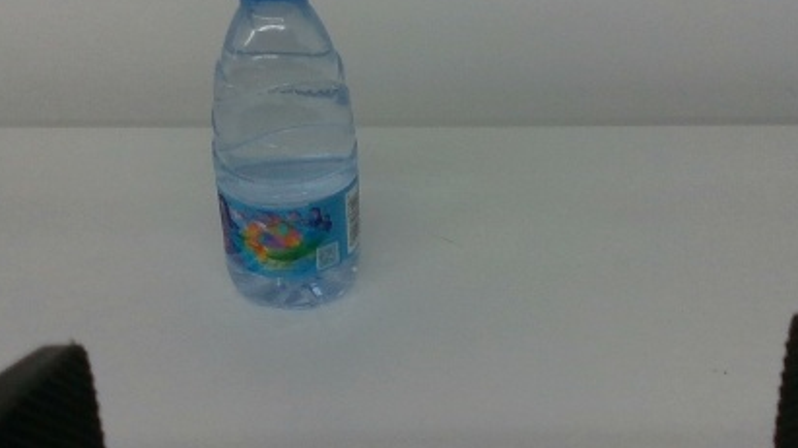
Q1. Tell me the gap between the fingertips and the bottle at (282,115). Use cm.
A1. 25.7 cm away.

